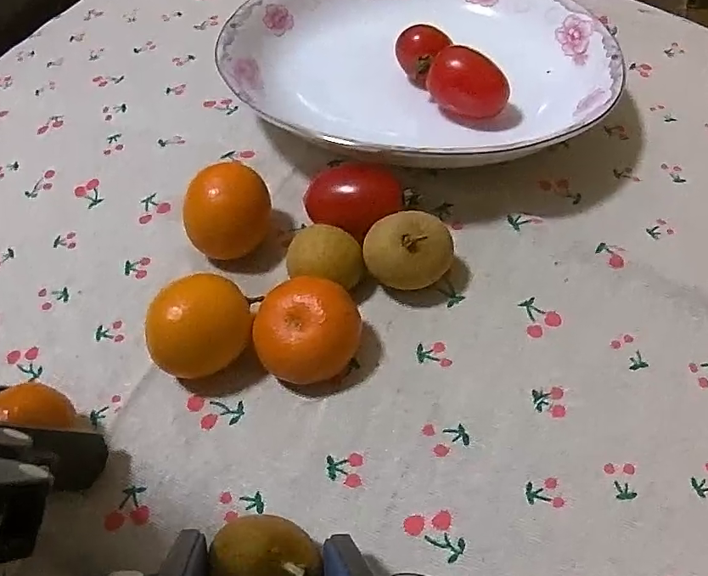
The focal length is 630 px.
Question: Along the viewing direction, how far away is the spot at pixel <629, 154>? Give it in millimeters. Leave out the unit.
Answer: 268

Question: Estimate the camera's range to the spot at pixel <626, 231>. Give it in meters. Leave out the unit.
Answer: 0.239

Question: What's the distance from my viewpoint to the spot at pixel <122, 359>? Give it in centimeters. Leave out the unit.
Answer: 21.3

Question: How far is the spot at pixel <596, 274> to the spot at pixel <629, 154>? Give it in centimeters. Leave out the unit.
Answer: 8.0

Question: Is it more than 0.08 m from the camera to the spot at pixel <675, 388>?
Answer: yes

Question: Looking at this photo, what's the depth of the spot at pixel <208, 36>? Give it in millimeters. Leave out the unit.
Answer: 351

